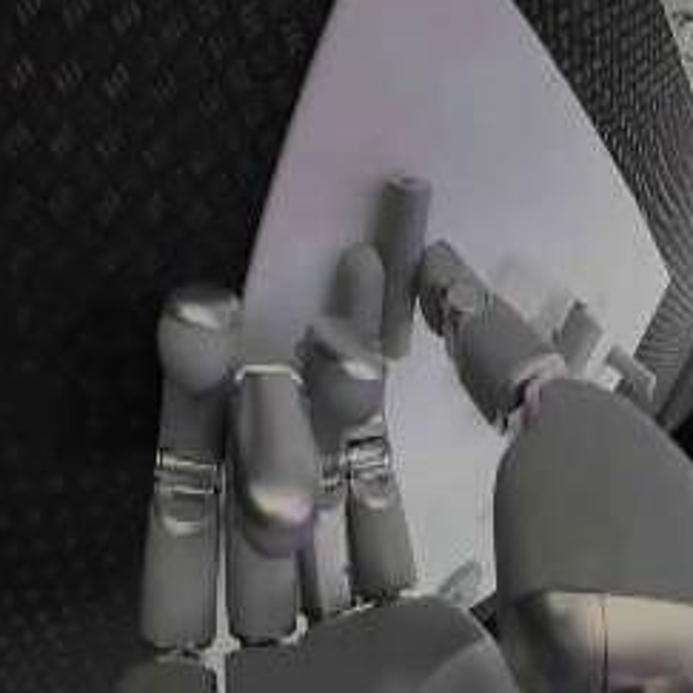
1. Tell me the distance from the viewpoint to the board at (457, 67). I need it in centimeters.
11.0
